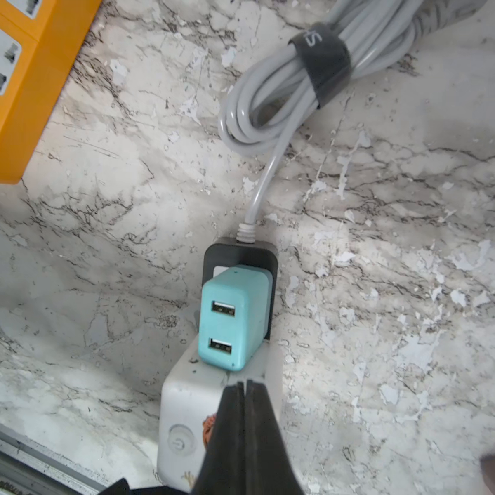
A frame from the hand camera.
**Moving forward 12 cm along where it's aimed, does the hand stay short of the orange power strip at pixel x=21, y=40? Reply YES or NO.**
YES.

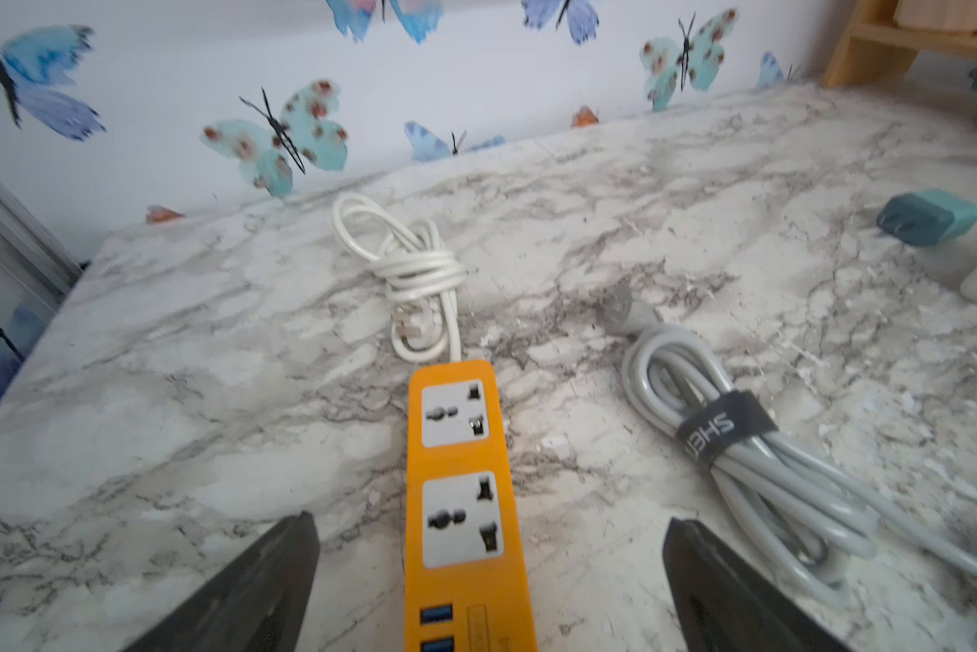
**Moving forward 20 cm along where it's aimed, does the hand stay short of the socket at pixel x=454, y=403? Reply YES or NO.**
NO.

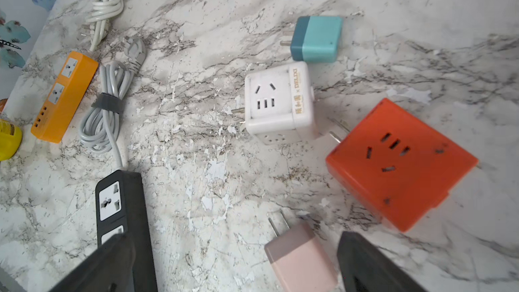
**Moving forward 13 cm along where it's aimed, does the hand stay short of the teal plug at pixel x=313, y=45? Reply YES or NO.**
YES.

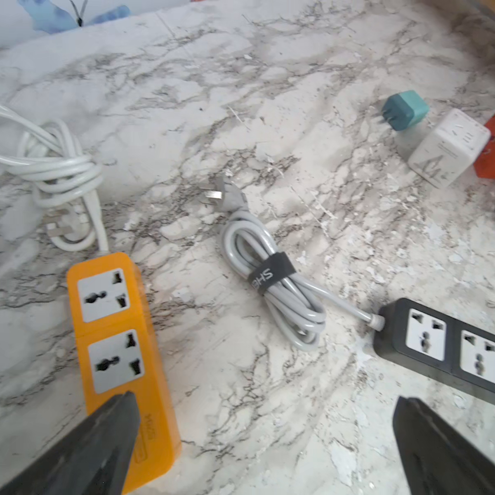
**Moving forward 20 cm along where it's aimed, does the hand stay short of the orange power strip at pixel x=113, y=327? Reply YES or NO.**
NO.

